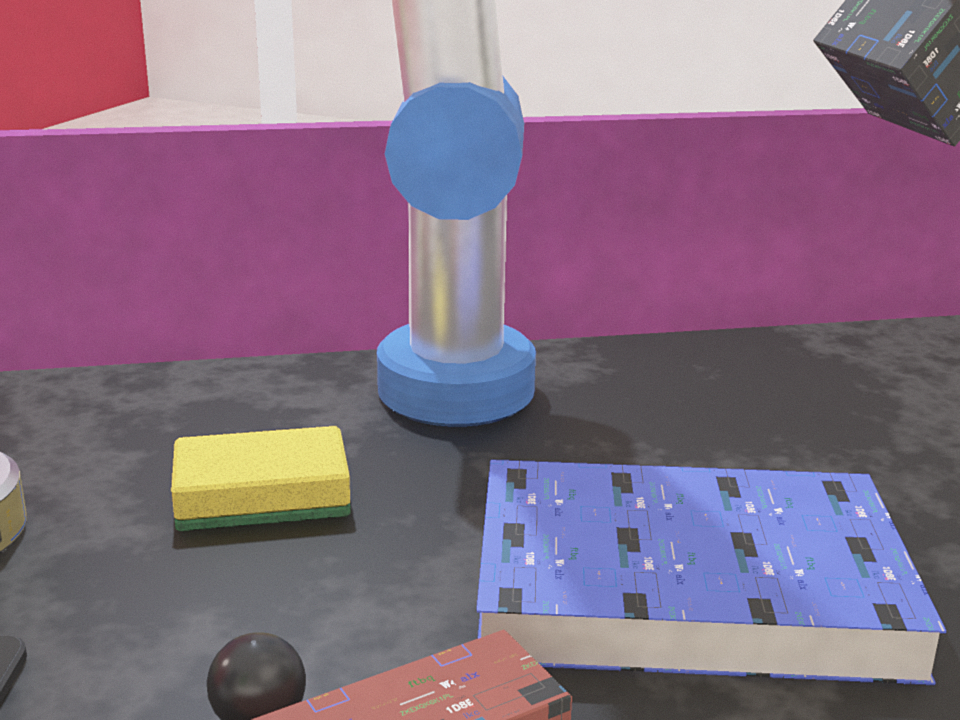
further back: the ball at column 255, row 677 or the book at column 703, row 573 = book
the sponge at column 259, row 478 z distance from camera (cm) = 63
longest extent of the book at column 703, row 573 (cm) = 20
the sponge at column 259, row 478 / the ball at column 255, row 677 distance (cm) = 17
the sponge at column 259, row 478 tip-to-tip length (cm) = 9
